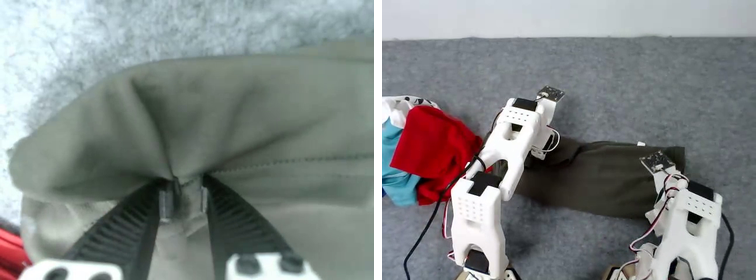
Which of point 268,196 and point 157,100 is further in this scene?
point 268,196

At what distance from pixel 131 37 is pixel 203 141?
47 mm

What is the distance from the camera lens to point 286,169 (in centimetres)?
11.5

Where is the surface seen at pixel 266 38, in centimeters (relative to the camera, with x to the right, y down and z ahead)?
(2.9, -3.7, 9.6)

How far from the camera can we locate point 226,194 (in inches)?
4.16

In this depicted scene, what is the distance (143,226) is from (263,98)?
0.209ft

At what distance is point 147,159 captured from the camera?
11.2 cm

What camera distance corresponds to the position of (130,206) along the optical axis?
0.101 metres

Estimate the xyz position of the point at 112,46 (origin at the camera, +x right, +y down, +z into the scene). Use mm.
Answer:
(-26, -33, 93)

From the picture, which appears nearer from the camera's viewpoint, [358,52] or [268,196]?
[358,52]

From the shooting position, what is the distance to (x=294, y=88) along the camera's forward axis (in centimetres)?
9.7

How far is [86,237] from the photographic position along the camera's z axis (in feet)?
0.281

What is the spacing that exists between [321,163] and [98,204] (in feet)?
0.332

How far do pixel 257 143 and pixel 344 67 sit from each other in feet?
0.134

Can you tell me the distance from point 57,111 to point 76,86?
13mm

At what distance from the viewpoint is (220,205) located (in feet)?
0.330

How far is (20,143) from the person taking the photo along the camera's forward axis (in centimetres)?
10.9

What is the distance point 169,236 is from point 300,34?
105mm

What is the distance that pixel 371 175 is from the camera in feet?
0.373

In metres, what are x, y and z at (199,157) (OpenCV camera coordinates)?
(0.006, 0.007, 0.111)
